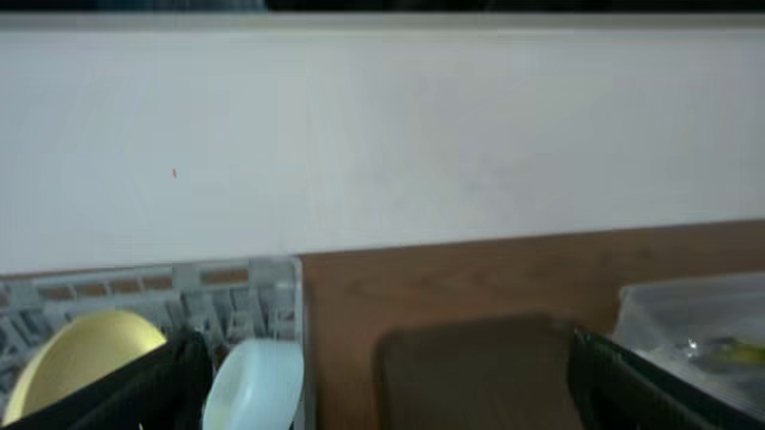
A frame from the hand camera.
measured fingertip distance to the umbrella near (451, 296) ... not in the image
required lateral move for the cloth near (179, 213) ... not in this picture
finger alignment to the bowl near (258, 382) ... left by 11.1 cm, down by 20.9 cm
